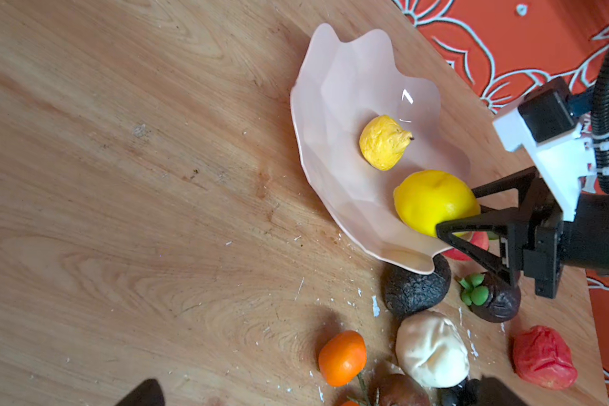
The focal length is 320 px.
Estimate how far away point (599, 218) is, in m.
0.245
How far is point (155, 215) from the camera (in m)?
0.233
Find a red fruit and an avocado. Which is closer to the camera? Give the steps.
Red fruit: at (542, 356), depth ≈ 41.5 cm
Avocado: at (414, 292), depth ≈ 31.7 cm
Compare the depths: 31.7 < 41.5
Closer to the camera: avocado
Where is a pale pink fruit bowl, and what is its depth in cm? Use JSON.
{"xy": [351, 86], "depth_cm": 36.7}
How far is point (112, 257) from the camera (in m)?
0.211
